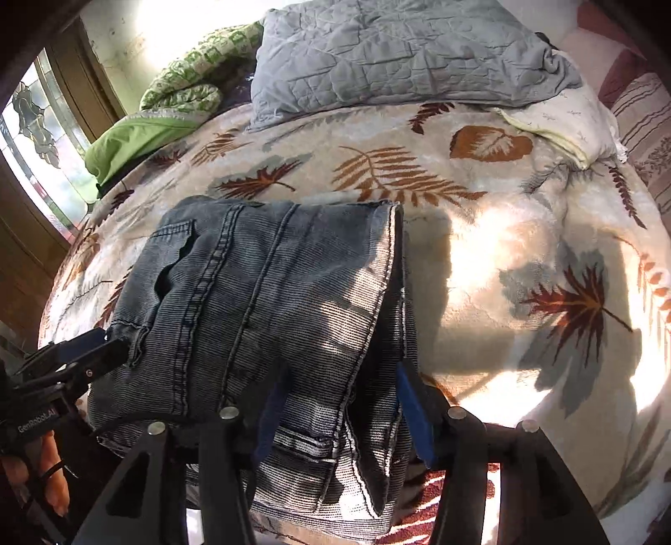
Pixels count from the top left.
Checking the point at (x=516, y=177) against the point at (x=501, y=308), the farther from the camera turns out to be the point at (x=516, y=177).
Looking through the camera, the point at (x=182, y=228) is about 17.2 centimetres away.
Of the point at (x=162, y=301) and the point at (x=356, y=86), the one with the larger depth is the point at (x=356, y=86).
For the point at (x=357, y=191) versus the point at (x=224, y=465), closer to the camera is the point at (x=224, y=465).
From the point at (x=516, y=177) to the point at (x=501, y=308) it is 18.5 centimetres.
